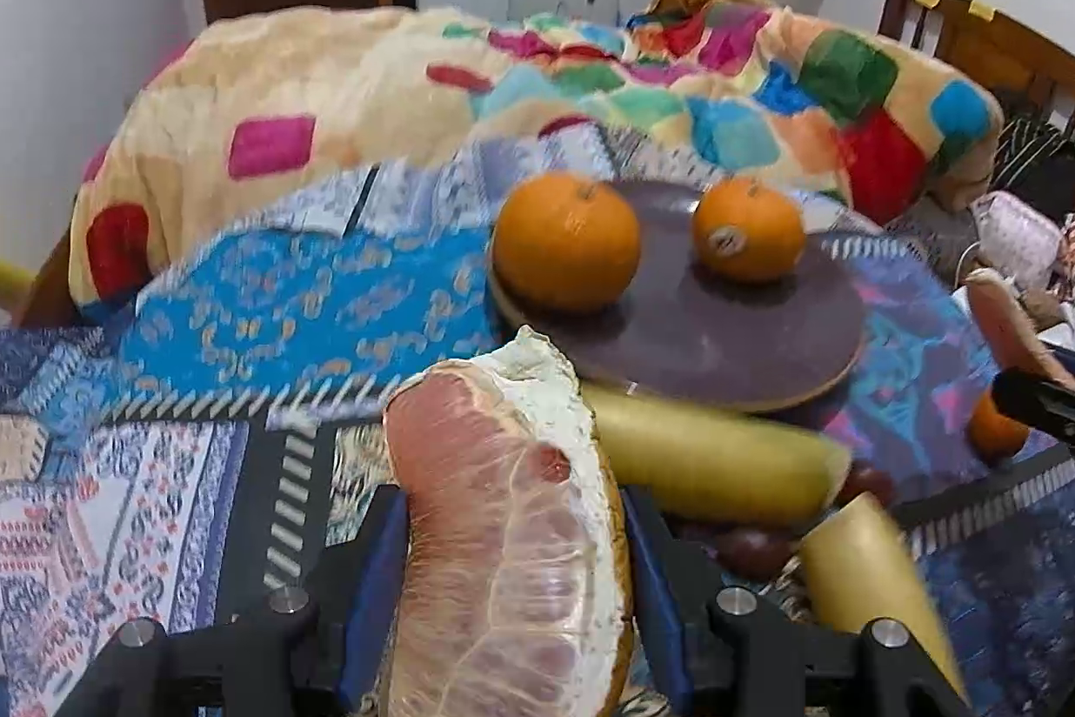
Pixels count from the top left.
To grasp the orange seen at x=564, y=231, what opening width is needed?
0.064 m.

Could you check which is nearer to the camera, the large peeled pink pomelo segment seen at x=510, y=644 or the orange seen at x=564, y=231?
The large peeled pink pomelo segment.

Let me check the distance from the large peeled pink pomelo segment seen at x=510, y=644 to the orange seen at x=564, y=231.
0.163 m.

